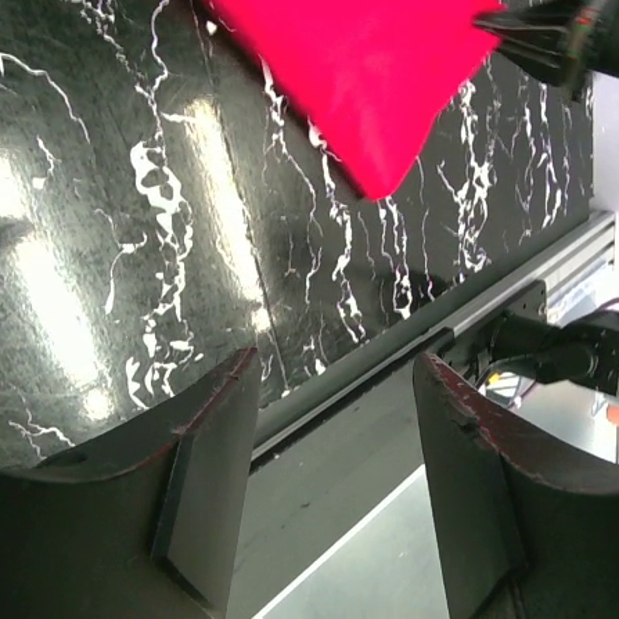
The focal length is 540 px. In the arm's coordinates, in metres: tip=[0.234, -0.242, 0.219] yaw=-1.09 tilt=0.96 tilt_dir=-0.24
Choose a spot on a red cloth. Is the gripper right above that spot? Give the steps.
Red cloth: pixel (367, 40)
Where the gripper would land: (83, 269)
Gap right in the picture ~ 0.189 m
Gap up in the picture ~ 0.145 m
Picture right, in the arm's axes = (cos(yaw), sin(yaw)) = (cos(-1.09), sin(-1.09)) = (0.462, -0.887)
Picture up, in the arm's axes = (-sin(yaw), cos(yaw)) = (0.887, 0.462)
Move = gap right * picture right + gap up * picture up = 0.189 * (0.462, -0.887) + 0.145 * (0.887, 0.462) = (0.216, -0.101) m
New position = tip + move = (0.234, -0.242) + (0.216, -0.101) = (0.450, -0.343) m
Length of the move = sqrt(0.216**2 + (-0.101)**2) = 0.238 m
Lined up (within 0.02 m)? 0.238 >= 0.02, so no
